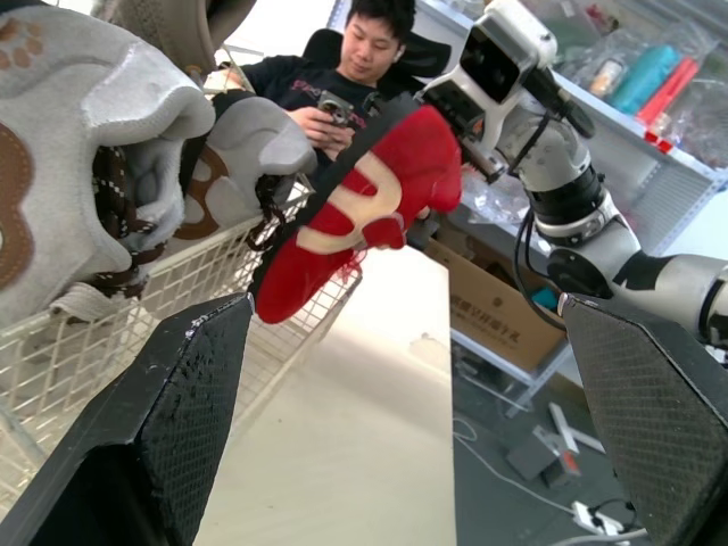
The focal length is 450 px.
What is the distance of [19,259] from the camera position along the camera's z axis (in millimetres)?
137

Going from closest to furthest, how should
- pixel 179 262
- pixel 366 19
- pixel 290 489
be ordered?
1. pixel 179 262
2. pixel 290 489
3. pixel 366 19

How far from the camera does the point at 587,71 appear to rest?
141.1 centimetres

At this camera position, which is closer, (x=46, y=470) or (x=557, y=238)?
(x=46, y=470)

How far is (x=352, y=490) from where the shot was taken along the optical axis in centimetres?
32.7

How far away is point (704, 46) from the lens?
1.312 metres

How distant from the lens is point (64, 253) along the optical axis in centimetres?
13.9

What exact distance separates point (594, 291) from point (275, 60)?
111.0 centimetres

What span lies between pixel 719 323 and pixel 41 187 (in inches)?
15.85

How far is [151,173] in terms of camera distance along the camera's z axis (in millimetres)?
169

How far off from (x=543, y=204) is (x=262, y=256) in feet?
0.853

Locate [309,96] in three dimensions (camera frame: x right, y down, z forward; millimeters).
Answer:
(-135, -449, 1154)

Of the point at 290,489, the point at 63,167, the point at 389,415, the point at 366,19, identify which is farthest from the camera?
the point at 366,19

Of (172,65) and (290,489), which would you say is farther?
(290,489)

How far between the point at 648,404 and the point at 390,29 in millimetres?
1241

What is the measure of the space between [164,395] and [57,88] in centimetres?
12.1

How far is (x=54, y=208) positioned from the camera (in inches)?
5.32

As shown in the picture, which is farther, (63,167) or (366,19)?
(366,19)

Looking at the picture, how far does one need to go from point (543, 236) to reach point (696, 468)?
1.279 ft

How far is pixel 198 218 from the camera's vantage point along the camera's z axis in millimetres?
264

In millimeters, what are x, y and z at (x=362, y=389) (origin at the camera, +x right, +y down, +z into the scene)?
(0, 114, 424)

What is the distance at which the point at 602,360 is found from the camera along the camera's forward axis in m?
0.085

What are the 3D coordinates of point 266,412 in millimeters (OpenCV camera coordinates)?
(-74, 110, 345)
